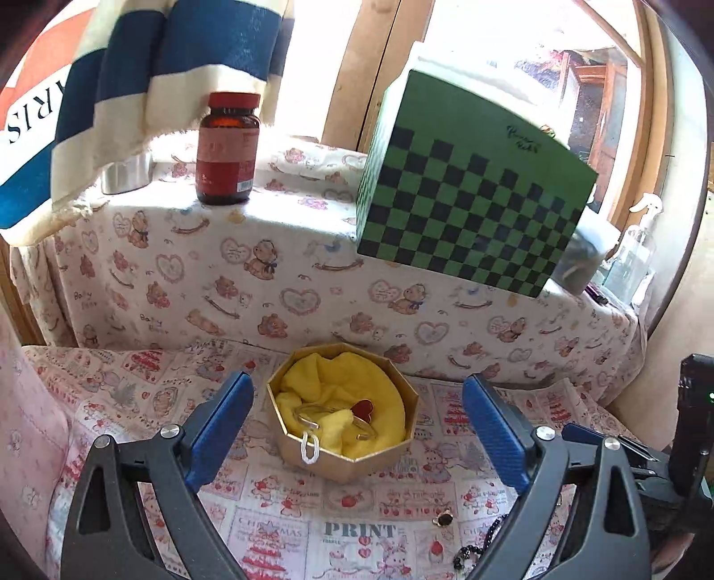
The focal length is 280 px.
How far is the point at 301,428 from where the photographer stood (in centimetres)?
17.8

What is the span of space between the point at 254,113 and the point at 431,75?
0.158m

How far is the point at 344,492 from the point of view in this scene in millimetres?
171

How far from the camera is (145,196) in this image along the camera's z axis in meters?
0.203

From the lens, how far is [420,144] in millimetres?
145

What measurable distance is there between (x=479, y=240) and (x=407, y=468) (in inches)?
7.71

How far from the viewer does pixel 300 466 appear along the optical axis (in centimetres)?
17.7

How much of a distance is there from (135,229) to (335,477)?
0.918 ft

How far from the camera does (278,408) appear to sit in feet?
0.627

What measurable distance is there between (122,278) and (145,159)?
0.459 feet

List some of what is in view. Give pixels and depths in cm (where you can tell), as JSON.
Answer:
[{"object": "green checkered box", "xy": [469, 188], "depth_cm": 16.0}, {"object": "striped cloth", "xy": [134, 80]}, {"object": "brown pill bottle", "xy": [228, 147], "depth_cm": 18.3}, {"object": "gold octagonal box", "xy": [344, 460], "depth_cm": 15.8}, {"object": "gold ring", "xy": [444, 519]}, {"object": "silver open bangle", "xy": [330, 417]}]

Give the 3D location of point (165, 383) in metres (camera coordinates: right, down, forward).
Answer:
(-0.190, 0.086, 0.216)

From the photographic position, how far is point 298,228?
0.682ft

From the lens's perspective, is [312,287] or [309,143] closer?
[312,287]

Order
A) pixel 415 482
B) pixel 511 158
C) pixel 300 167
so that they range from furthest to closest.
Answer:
pixel 300 167, pixel 415 482, pixel 511 158

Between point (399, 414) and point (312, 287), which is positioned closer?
point (399, 414)

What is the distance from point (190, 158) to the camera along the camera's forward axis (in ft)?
0.830

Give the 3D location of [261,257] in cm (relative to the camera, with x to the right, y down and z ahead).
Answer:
(-7.9, -3.4, 21.8)
